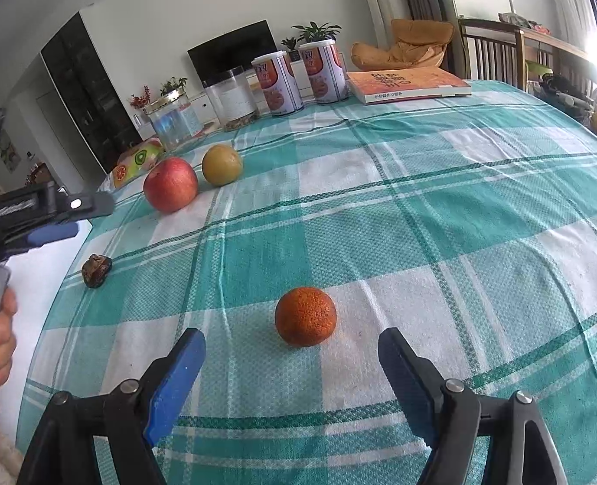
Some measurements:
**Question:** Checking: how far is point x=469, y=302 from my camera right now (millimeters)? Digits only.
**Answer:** 127

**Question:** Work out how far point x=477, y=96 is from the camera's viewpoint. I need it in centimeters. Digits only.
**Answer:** 34.1

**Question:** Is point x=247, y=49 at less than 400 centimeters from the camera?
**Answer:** yes

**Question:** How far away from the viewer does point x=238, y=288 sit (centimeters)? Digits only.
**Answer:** 18.4

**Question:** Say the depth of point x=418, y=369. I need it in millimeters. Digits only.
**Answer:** 76

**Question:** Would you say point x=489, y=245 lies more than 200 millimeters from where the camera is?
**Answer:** no

